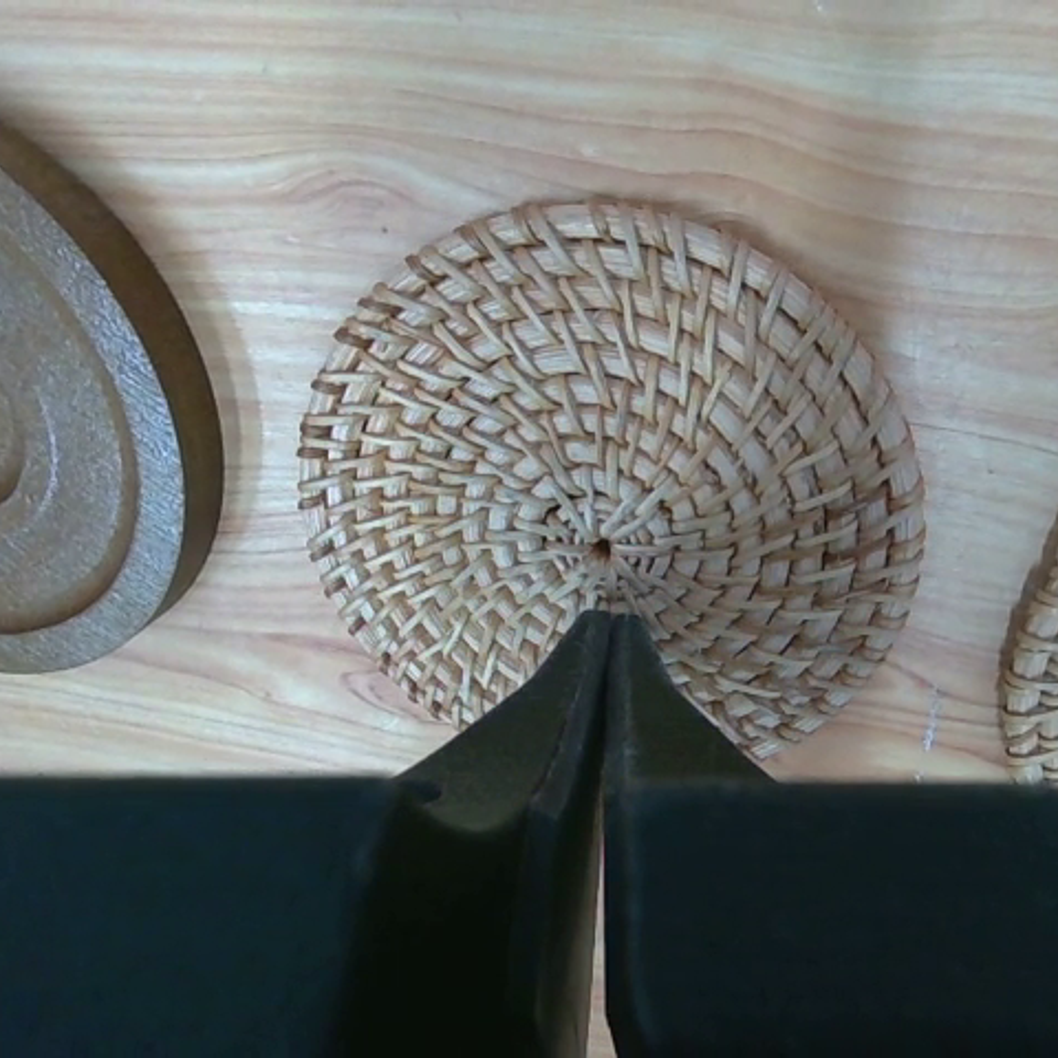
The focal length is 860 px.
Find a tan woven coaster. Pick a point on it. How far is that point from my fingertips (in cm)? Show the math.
Where the fingertips would meet: at (611, 636), depth ~ 14.9 cm
Tan woven coaster: at (594, 406), depth ~ 13.4 cm
Ahead = object depth - fingertip depth = 13.4 - 14.9 = -1.5 cm
Right of the fingertips ~ -0.2 cm
Down from the fingertips ~ -3.8 cm
Distance = sqrt(ahead**2 + right**2 + down**2) = sqrt((-1.5)**2 + (-0.2)**2 + (-3.8)**2) = 4.1 cm
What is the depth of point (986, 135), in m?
0.116
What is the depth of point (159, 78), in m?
0.131
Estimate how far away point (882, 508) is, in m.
0.133
